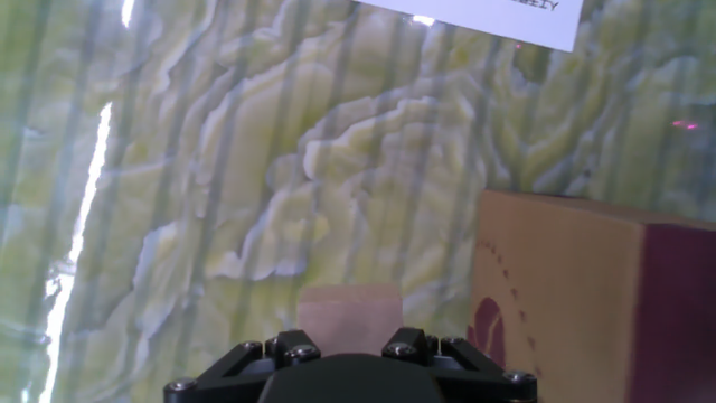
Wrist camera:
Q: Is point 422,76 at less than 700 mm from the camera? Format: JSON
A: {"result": true}
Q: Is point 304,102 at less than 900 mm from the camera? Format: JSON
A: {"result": true}
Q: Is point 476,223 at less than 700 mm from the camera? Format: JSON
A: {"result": true}
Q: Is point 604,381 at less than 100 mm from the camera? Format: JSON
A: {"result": false}
